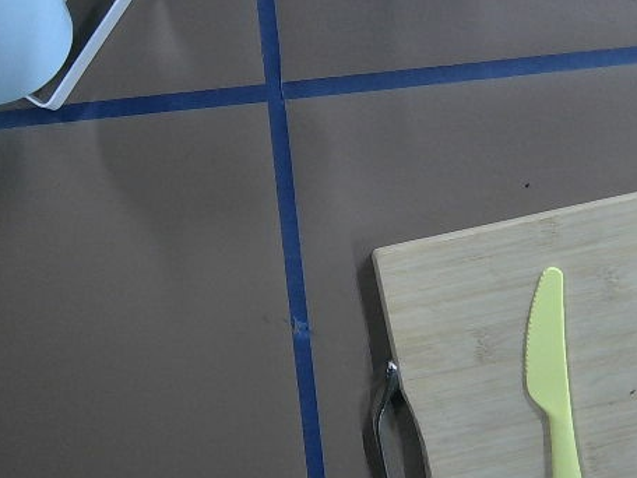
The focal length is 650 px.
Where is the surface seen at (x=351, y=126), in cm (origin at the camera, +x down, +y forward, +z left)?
(-6.3, 36.2, -1.8)

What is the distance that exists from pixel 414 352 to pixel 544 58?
18.0cm

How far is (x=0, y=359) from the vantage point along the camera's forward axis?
1.201 ft

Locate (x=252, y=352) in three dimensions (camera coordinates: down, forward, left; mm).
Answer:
(64, 368, 37)

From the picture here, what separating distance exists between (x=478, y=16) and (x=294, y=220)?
0.154 meters

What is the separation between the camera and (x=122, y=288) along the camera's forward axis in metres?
0.366

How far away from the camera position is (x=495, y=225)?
0.357 metres

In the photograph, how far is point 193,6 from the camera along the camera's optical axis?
359 millimetres

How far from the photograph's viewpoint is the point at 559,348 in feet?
1.162

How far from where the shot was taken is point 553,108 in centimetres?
36.2

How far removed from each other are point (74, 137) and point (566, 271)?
28.1cm

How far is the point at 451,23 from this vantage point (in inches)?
14.17

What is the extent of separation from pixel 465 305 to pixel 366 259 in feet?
0.197

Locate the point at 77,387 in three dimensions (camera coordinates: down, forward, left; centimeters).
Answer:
(8.3, 36.7, 13.5)

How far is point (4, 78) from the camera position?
0.258 meters

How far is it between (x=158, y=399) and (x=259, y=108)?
0.172 m

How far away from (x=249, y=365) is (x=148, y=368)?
56 mm

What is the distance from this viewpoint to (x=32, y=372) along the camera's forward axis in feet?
1.202
